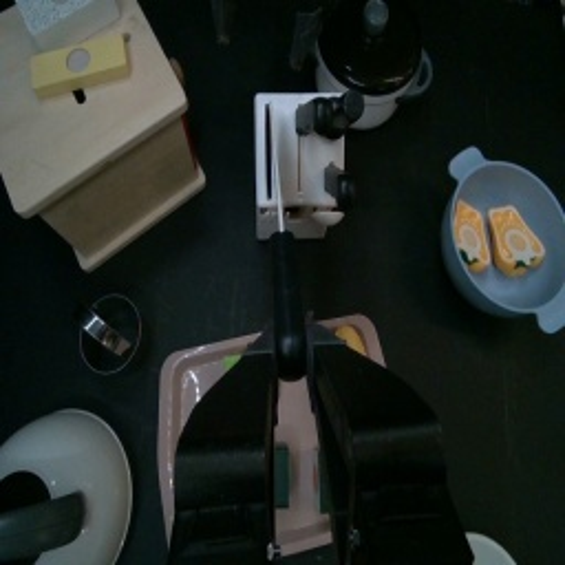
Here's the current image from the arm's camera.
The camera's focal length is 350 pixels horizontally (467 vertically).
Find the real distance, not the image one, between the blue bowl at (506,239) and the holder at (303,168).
It comes to 23.0 centimeters.
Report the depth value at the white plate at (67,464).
Its depth is about 25.6 centimeters.
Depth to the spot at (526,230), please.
35.1 centimeters or so.
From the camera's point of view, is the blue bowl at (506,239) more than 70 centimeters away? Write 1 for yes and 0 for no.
0
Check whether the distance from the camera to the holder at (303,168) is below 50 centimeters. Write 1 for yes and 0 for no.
1
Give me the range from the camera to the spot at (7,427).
Somewhere near 31.8 centimeters.
